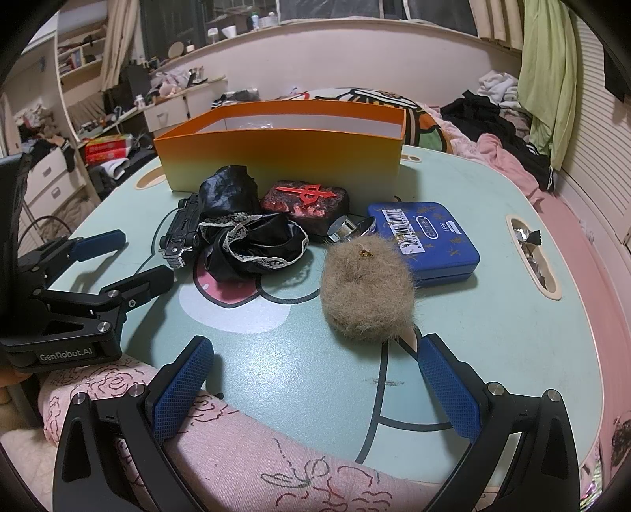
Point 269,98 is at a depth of 124.7 cm.
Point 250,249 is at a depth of 13.6 cm.
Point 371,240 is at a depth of 11.9 cm.
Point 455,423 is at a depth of 6.2 cm.
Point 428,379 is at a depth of 9.1 cm.
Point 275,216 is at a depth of 14.1 cm.
